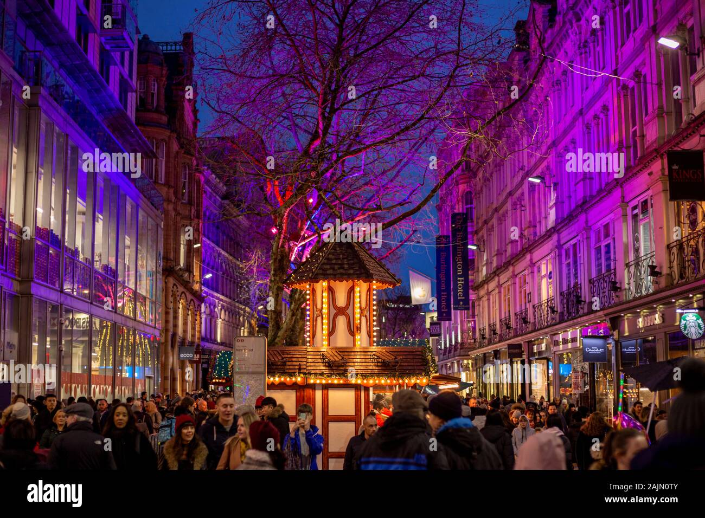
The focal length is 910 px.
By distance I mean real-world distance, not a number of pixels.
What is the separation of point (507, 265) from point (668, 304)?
2634 centimetres

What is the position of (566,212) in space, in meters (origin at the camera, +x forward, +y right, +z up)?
(36.19, 8.50, 1.86)

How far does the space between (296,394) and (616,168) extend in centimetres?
1388

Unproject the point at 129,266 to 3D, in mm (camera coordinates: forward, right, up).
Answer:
(33969, -8299, -272)

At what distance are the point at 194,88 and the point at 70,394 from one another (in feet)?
78.8

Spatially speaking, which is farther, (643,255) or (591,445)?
(643,255)

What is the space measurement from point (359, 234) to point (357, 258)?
318 centimetres

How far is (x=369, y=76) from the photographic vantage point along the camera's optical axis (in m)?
16.6

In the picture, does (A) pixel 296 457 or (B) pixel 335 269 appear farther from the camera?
(B) pixel 335 269

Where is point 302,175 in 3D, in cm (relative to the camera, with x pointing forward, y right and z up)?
(1920, -105, 175)

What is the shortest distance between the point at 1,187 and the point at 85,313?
759 centimetres

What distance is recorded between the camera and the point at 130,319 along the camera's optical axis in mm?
33844

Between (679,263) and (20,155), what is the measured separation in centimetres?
1604

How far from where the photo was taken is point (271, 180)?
782 inches

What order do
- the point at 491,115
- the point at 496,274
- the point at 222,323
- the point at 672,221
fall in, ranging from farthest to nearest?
the point at 222,323, the point at 496,274, the point at 672,221, the point at 491,115

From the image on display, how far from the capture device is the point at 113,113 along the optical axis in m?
31.8

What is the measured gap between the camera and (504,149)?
57.3 ft

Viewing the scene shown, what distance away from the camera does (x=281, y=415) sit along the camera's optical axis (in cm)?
1269

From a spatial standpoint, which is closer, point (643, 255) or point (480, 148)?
point (643, 255)

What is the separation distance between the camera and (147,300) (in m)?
37.8

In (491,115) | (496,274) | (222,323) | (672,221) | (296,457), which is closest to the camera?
(296,457)

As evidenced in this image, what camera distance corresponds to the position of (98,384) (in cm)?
2864

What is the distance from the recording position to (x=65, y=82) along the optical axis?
25.8 meters
